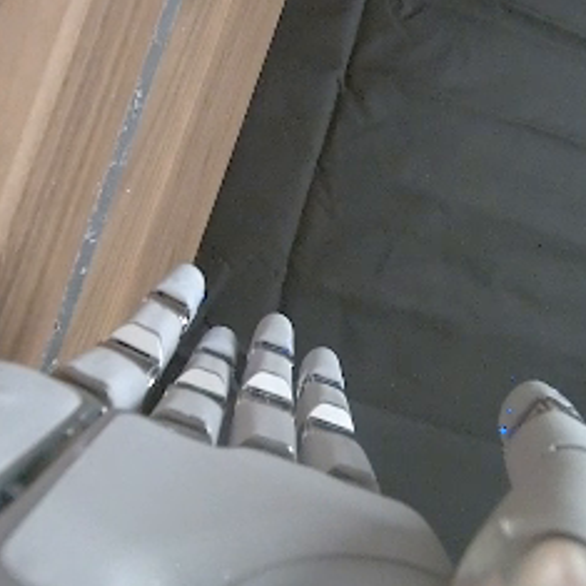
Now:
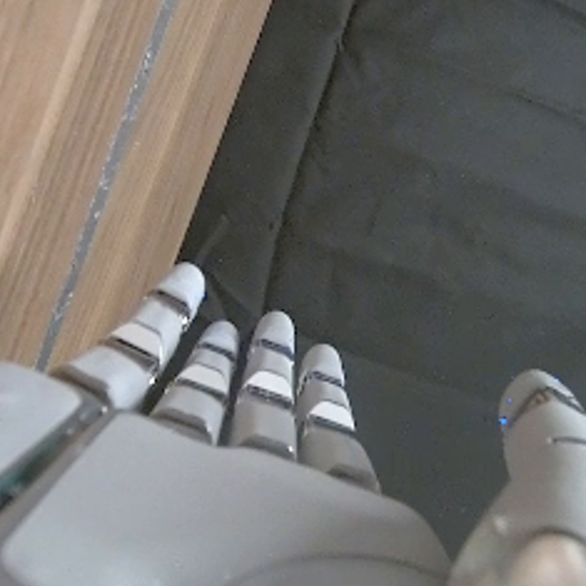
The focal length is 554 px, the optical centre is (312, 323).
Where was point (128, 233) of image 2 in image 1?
[121, 288]
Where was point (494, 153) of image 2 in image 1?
[508, 187]
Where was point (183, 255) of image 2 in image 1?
hidden
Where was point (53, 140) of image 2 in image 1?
[26, 190]
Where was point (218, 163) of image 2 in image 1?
[218, 209]
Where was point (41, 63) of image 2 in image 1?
[6, 101]
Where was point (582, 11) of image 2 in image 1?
out of view
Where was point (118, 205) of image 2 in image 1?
[108, 259]
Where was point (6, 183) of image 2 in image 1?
out of view
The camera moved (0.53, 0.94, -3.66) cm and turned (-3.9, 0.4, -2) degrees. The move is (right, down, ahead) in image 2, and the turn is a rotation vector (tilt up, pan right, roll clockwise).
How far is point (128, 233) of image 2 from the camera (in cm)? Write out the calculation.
In image 1: (121, 288)
Lens distortion: small, but non-square pixels can throw off triangulation
Depth ≈ 38.7 cm
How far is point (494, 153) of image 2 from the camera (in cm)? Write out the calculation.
In image 1: (508, 187)
Lens distortion: small, but non-square pixels can throw off triangulation
Depth ≈ 58.5 cm
